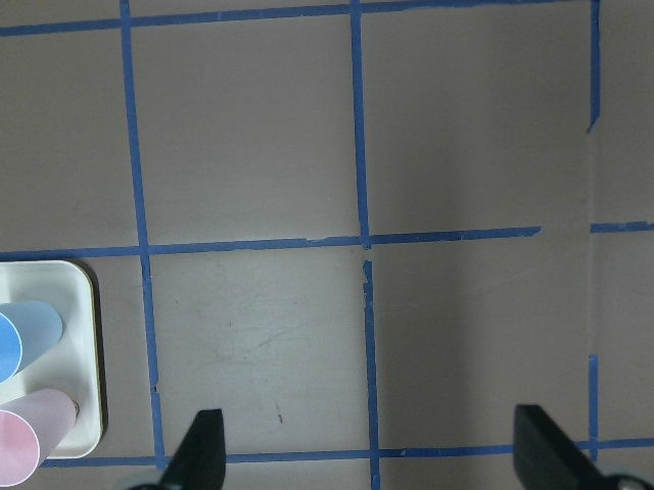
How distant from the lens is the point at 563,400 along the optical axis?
0.516 metres

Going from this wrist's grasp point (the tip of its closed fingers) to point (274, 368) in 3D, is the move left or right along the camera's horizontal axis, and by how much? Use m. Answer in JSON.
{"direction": "left", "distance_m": 0.073}

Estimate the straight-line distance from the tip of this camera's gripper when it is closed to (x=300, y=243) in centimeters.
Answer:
35.6

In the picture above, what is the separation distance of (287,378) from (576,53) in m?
0.457

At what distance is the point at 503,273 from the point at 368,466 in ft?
0.853

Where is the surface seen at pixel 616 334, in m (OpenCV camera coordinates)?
(0.309, 0.094, 0.509)

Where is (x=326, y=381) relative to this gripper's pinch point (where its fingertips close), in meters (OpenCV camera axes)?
(-0.016, 0.090, 0.361)

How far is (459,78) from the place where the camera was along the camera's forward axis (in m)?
0.489

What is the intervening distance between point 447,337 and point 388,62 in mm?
297

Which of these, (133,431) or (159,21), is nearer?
(159,21)

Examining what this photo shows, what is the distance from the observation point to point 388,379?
51.9cm

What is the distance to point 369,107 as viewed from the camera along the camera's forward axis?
0.494m

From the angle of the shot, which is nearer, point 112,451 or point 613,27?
point 613,27

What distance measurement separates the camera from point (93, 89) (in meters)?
0.499

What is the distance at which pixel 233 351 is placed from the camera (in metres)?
0.521

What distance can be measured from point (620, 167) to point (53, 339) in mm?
623

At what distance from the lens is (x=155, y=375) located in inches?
20.68

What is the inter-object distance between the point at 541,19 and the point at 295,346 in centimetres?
42.6

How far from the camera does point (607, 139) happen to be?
0.491 m

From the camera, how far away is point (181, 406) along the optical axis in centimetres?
52.8

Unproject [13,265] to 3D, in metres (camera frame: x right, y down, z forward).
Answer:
(-0.344, 0.021, 0.514)

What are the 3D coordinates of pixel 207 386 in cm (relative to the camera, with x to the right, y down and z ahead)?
(-13.5, 15.5, 52.5)

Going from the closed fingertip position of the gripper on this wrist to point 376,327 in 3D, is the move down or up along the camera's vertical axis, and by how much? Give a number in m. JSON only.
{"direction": "down", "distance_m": 0.030}

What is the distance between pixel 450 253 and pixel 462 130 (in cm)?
13.0
